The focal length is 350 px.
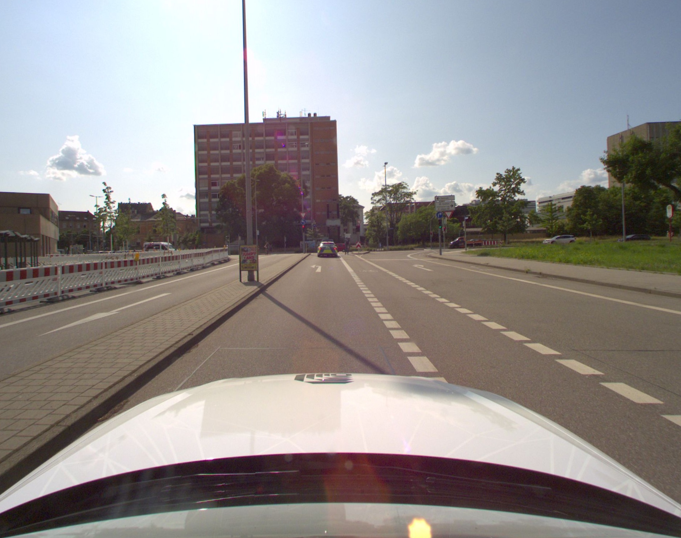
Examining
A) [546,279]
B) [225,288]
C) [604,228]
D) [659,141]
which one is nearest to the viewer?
[225,288]

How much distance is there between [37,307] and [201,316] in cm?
623

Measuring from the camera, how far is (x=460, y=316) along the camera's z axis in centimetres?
737

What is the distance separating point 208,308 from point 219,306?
31 cm

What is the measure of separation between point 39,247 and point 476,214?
236ft

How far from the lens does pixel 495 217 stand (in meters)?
70.6

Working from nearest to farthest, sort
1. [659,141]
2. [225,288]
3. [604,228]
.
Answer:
[225,288]
[659,141]
[604,228]

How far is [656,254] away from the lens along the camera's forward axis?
19.9 m

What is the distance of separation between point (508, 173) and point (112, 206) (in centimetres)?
7241

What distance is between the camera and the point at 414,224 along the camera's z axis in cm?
6756

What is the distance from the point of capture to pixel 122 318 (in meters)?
7.07

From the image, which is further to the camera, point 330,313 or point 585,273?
point 585,273

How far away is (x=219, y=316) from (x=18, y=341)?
322 cm

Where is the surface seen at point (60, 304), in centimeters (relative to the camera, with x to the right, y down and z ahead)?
(-801, 100, 958)

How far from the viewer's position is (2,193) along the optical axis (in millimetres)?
32781

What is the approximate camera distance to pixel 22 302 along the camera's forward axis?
8959 millimetres

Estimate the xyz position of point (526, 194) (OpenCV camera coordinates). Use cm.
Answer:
(3572, -1442, 6916)

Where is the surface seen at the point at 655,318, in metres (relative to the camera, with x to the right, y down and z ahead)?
(6.07, 0.91, 7.27)

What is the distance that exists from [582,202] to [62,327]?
8771cm

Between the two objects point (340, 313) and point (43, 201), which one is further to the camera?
point (43, 201)

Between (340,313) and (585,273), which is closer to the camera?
(340,313)

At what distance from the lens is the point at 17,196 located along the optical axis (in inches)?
1320

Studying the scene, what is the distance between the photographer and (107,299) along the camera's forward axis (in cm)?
1007
